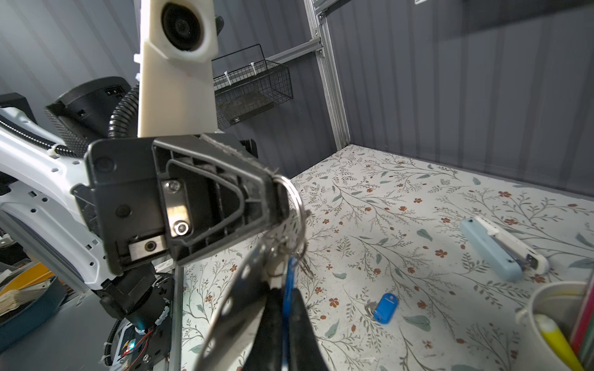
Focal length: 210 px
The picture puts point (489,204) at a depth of 40.4 cm.
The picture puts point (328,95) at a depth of 82.9 cm.
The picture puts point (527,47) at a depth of 35.6 cm.
